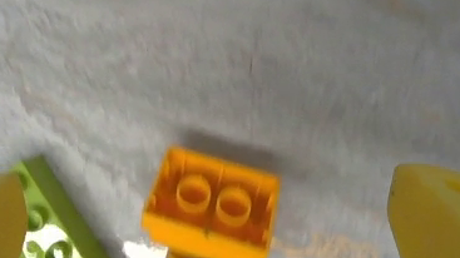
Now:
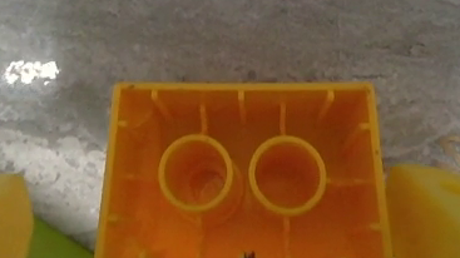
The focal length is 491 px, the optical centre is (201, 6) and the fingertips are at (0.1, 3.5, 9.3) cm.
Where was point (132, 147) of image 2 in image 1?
[167, 177]
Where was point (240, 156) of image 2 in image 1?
[215, 194]
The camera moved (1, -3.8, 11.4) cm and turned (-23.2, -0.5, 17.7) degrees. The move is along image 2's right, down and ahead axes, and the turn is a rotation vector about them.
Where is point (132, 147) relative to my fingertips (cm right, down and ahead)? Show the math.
Same point in image 1: (167, 177)
Lens distortion: small
With the camera's turn undone = (167, 177) rotated by (23.2, 0.5, -17.7) degrees = (194, -24)
Disparity in y = -24 - 147 = -171 px
Pixels from centre = -24 - 6 = -30 px
Depth = (focal length · move down - pixels from centre · move ahead) / disparity = (491 · (-3.8) - (-30) · 11.4) / (-171) = (-1865.8 - (-342)) / (-171) = -1523.8 / (-171) = 8.9 cm
Right of the camera = (x - centre x) · depth / focal length = (132 - 201) · 8.9 / 491 = -1.3 cm
Down from the camera = (y - centre y) · depth / focal length = (147 - 6) · 8.9 / 491 = 2.6 cm
Offset = (right, down, depth) - fingertips = (-1.3, 2.6, 8.9) - (0.1, 3.5, 9.3) = (-1.4, -0.9, -0.4) cm
Between the fingers? maybe
